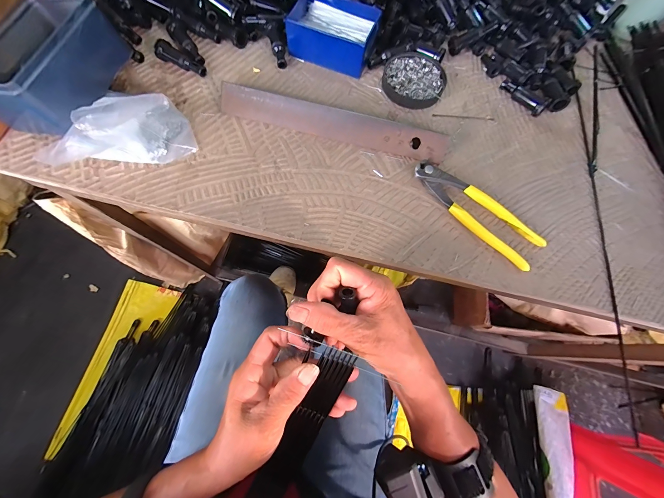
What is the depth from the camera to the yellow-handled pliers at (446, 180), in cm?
32.7
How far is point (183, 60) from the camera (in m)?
0.363
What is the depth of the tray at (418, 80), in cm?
39.2
